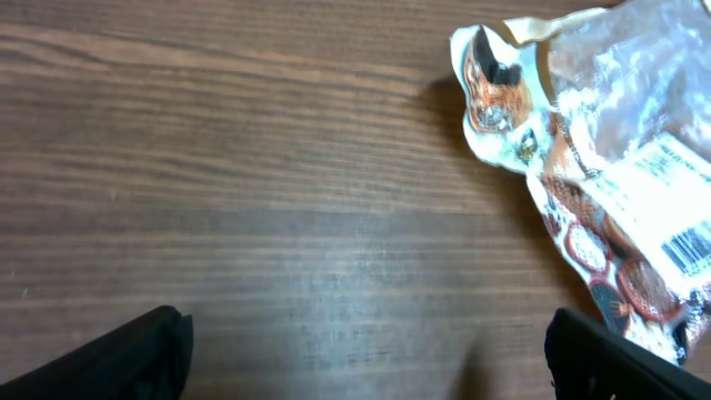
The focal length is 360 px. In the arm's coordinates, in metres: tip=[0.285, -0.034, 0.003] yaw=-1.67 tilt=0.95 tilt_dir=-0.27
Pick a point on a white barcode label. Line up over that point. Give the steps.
White barcode label: at (689, 238)
Going straight down, the gripper lands at: (340, 336)
Error right in the picture ≈ 0.118 m
Error up in the picture ≈ 0.034 m
Picture right, in the arm's axes = (cos(yaw), sin(yaw)) = (cos(-1.67), sin(-1.67)) = (-0.099, -0.995)
Picture up, in the arm's axes = (-sin(yaw), cos(yaw)) = (0.995, -0.099)
Move = error right × picture right + error up × picture up = 0.118 × (-0.099, -0.995) + 0.034 × (0.995, -0.099) = (0.022, -0.121) m
Target = tip + move = (0.285, -0.034) + (0.022, -0.121) = (0.307, -0.155) m
Length of the move = √(0.022² + (-0.121)²) = 0.123 m
Already lined up (within 0.02 m)? 0.123 ≥ 0.02, so no
